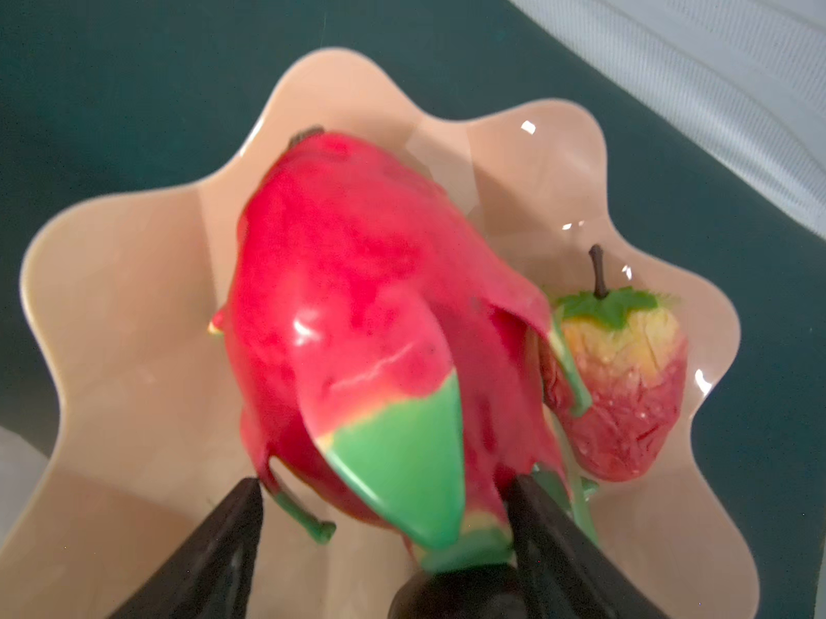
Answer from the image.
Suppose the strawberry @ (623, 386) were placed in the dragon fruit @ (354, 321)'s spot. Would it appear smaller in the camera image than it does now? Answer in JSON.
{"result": "no"}
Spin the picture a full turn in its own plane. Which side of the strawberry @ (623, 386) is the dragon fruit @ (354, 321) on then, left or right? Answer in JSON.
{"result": "left"}
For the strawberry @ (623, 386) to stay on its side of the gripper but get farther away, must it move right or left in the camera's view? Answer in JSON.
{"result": "right"}
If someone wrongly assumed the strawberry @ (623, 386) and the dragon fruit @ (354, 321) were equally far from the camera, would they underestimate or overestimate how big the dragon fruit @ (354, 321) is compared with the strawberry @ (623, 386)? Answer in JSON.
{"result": "overestimate"}
